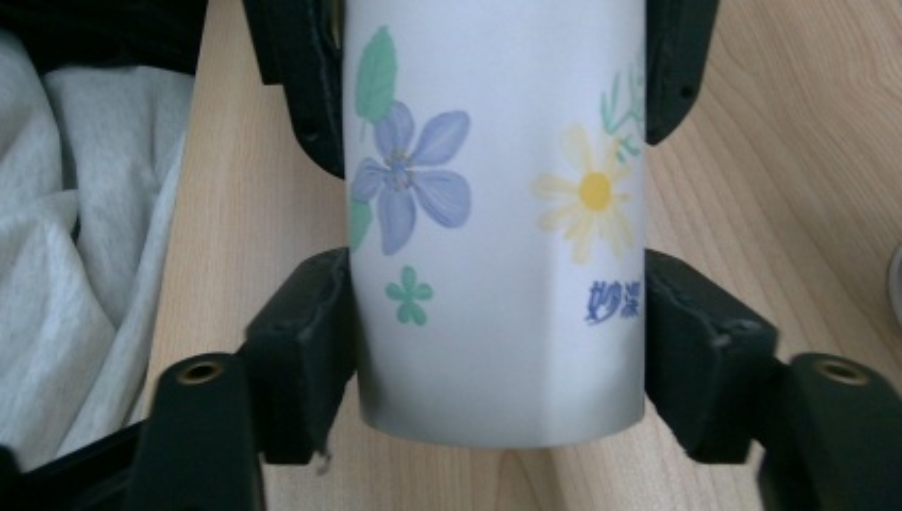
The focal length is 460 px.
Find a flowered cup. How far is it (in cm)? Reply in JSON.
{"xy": [496, 84], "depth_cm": 6.1}
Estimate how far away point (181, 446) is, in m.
0.050
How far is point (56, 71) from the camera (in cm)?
23.6
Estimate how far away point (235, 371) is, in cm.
6.1
